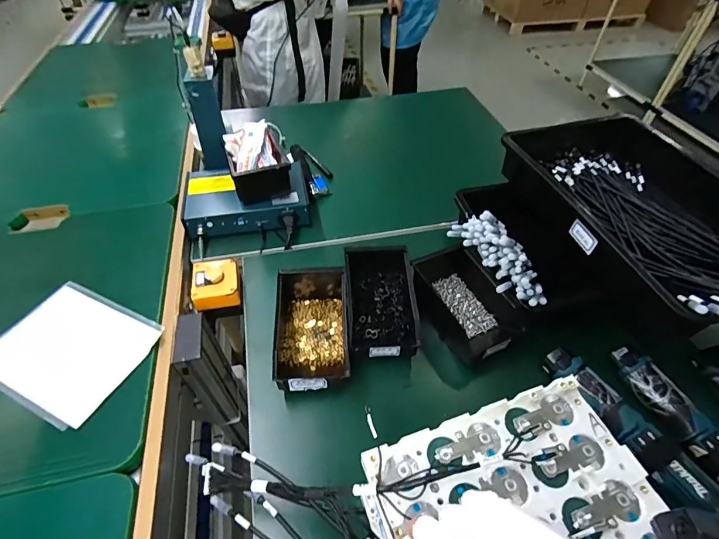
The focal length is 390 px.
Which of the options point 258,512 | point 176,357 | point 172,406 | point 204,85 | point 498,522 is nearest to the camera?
point 498,522

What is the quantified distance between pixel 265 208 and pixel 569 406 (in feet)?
1.86

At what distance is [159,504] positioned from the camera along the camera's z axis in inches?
17.24

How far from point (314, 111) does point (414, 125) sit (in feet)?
1.13

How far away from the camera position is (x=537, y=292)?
1.813 feet

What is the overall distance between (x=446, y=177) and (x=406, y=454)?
112.1cm

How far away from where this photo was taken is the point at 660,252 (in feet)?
1.92

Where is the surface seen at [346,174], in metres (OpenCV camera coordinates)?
(-0.048, -0.353, 1.459)

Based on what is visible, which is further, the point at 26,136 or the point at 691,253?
the point at 26,136

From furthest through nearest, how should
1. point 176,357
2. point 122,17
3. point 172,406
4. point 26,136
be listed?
point 122,17
point 26,136
point 176,357
point 172,406

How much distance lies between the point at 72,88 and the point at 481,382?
1408 millimetres

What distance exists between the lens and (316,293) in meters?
0.65

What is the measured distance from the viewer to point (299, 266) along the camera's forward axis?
733 millimetres

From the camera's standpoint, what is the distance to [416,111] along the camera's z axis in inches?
49.52

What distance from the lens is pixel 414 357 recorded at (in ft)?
1.86

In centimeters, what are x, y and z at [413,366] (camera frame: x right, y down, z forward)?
(7.9, 14.0, 56.5)

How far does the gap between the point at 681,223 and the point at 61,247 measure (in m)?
1.06

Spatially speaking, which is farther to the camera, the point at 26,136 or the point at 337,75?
the point at 337,75

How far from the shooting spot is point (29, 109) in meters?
1.06

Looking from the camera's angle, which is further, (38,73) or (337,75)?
(337,75)

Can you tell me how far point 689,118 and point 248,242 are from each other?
8.505 ft

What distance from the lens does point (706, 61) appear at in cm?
208.4

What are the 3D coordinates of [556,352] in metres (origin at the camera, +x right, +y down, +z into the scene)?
(0.282, 0.119, 0.557)
